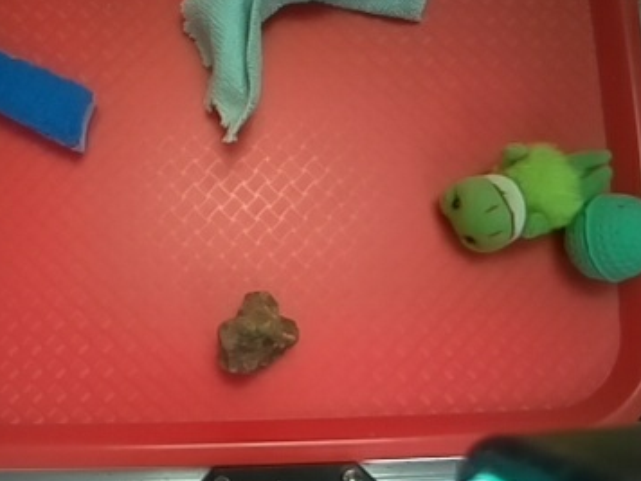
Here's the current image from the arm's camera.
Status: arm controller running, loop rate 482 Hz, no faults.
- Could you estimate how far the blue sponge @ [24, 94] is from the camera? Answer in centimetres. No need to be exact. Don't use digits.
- twenty-six centimetres
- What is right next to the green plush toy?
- a teal ball-like object
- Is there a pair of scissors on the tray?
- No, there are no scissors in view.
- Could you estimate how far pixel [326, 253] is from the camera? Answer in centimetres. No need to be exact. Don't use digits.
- twenty-eight centimetres
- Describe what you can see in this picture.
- A red tray holds a teal cloth, a blue block-shaped item, a brown lump like a rock, a green plush toy and a rounded teal object.
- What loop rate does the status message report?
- 482 Hz
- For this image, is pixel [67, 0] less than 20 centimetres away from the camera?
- no
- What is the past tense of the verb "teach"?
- taught
